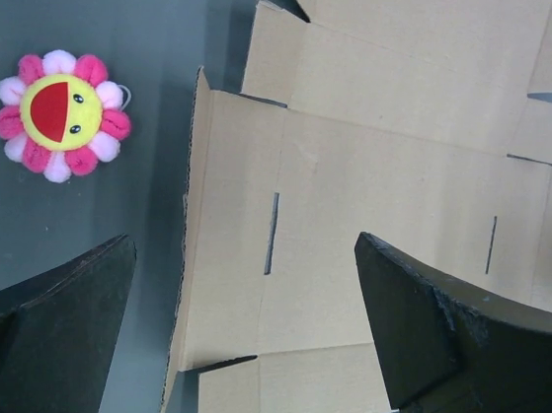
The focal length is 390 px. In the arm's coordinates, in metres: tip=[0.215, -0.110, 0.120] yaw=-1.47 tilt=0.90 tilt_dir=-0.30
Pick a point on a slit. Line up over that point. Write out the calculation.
Slit: pixel (276, 195)
Where the gripper would land: (171, 214)
Gap right in the picture ≈ 0.076 m
Gap up in the picture ≈ 0.009 m
Picture right, in the arm's axes = (cos(yaw), sin(yaw)) = (cos(-1.47), sin(-1.47)) = (0.101, -0.995)
Picture up, in the arm's axes = (-sin(yaw), cos(yaw)) = (0.995, 0.101)
Move = gap right × picture right + gap up × picture up = 0.076 × (0.101, -0.995) + 0.009 × (0.995, 0.101) = (0.017, -0.075) m
Goal = tip + move = (0.215, -0.110) + (0.017, -0.075) = (0.232, -0.185) m
Distance to move = √(0.017² + (-0.075)²) = 0.077 m
Lined up before moving (within 0.02 m)? 0.077 ≥ 0.02, so no
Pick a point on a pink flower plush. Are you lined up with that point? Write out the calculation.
Pink flower plush: pixel (61, 119)
Where the gripper would land: (171, 214)
Gap right in the picture ≈ -0.062 m
Gap up in the picture ≈ 0.054 m
Picture right, in the arm's axes = (cos(yaw), sin(yaw)) = (cos(-1.47), sin(-1.47)) = (0.101, -0.995)
Picture up, in the arm's axes = (-sin(yaw), cos(yaw)) = (0.995, 0.101)
Move = gap right × picture right + gap up × picture up = -0.062 × (0.101, -0.995) + 0.054 × (0.995, 0.101) = (0.047, 0.067) m
Goal = tip + move = (0.215, -0.110) + (0.047, 0.067) = (0.262, -0.043) m
Distance to move = √(0.047² + 0.067²) = 0.082 m
Lined up (within 0.02 m)? 0.082 ≥ 0.02, so no
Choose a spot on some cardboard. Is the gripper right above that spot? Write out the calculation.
Cardboard: pixel (404, 82)
Where the gripper would land: (171, 214)
Gap right in the picture ≈ 0.193 m
Gap up in the picture ≈ 0.099 m
Picture right, in the arm's axes = (cos(yaw), sin(yaw)) = (cos(-1.47), sin(-1.47)) = (0.101, -0.995)
Picture up, in the arm's axes = (-sin(yaw), cos(yaw)) = (0.995, 0.101)
Move = gap right × picture right + gap up × picture up = 0.193 × (0.101, -0.995) + 0.099 × (0.995, 0.101) = (0.118, -0.182) m
Goal = tip + move = (0.215, -0.110) + (0.118, -0.182) = (0.333, -0.292) m
Distance to move = √(0.118² + (-0.182)²) = 0.217 m
Lined up (within 0.02 m)? 0.217 ≥ 0.02, so no
